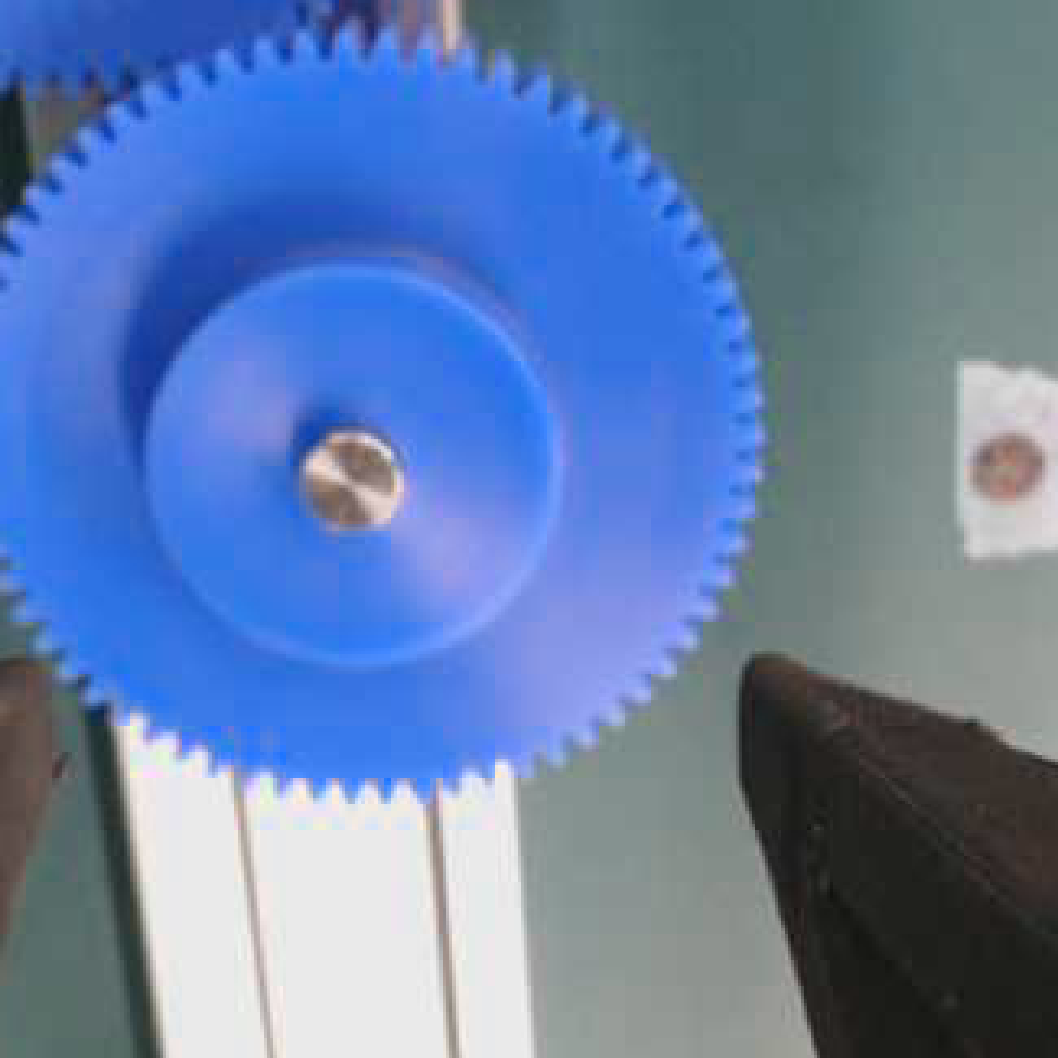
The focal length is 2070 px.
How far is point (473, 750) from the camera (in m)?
0.276
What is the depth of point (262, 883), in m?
0.334
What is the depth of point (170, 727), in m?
0.276
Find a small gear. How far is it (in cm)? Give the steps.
Position in the image: (359, 408)
Opposite edges: (361, 43), (361, 789)
Apparent size = 789 - 43 = 746 px
Physical size ~ 9.7 cm
Depth = focal length * physical size / apparent size = 2070 * 9.7 / 746 = 26.9 cm
